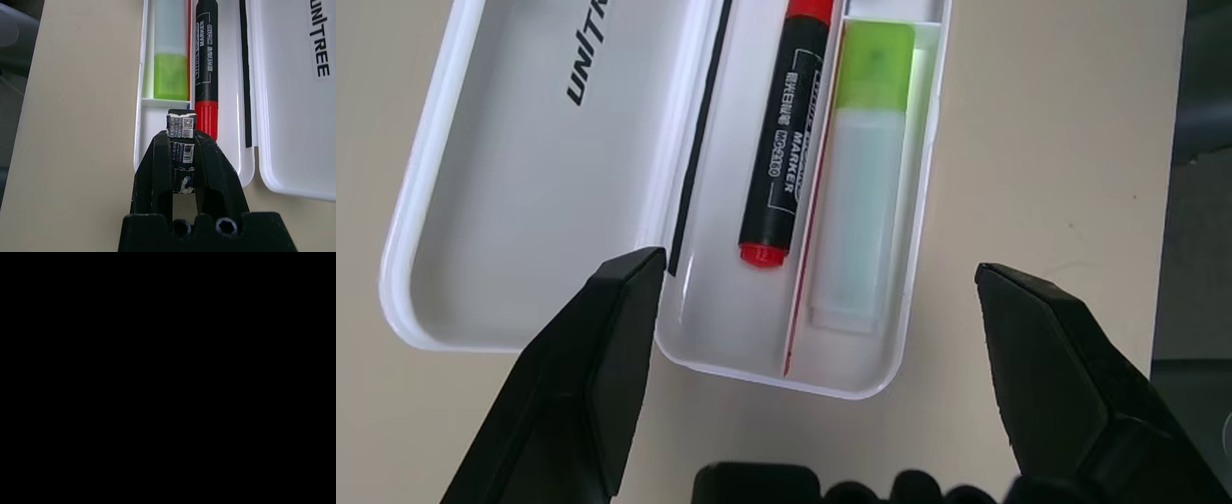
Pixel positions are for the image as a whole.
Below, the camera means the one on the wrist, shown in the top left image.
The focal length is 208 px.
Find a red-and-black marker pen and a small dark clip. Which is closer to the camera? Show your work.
Red-and-black marker pen: at (206, 69), depth ≈ 15.8 cm
Small dark clip: at (181, 127), depth ≈ 11.7 cm
Depths: 11.7 < 15.8
Closer: small dark clip
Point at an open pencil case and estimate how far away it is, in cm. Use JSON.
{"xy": [247, 152], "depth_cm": 15.6}
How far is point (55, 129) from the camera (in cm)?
15.1
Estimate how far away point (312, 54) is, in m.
0.125
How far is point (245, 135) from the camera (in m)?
0.160
